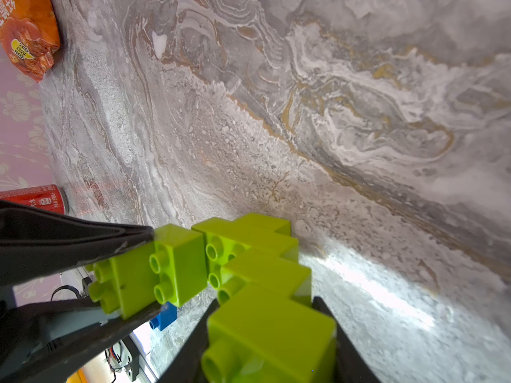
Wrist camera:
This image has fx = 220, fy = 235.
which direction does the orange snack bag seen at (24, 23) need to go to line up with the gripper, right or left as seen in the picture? right
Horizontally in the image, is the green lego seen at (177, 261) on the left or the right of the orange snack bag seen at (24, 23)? right
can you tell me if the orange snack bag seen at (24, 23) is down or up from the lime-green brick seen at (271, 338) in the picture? up
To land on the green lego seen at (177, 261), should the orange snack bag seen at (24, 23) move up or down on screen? down
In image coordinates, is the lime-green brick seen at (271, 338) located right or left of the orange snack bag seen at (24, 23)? right
